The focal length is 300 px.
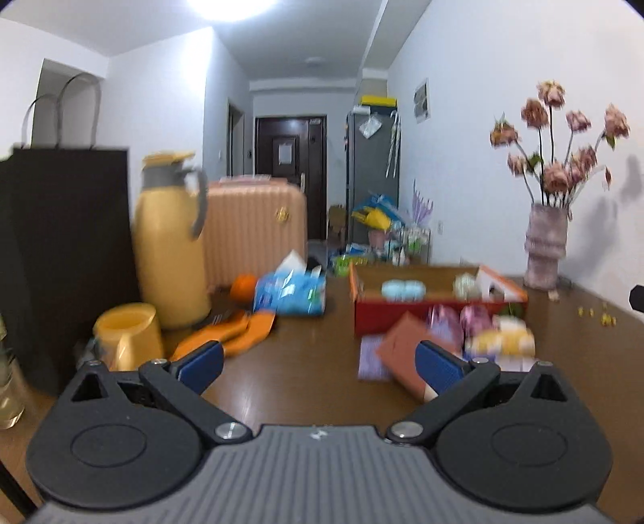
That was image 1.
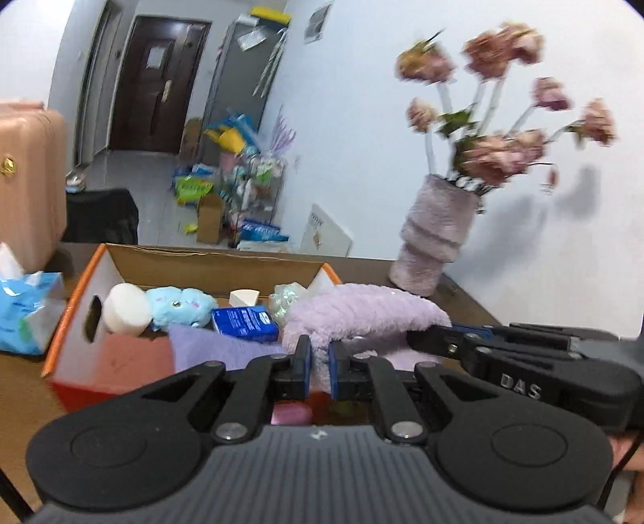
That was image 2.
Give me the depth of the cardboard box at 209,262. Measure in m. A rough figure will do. 0.39 m
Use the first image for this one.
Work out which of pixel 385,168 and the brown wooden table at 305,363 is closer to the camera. The brown wooden table at 305,363
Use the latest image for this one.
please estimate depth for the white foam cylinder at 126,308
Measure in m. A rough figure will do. 0.28 m
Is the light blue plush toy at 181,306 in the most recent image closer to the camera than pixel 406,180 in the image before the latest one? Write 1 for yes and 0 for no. 1
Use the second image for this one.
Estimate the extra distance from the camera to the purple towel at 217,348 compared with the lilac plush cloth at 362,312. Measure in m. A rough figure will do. 0.11 m
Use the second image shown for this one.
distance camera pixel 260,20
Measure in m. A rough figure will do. 2.08 m
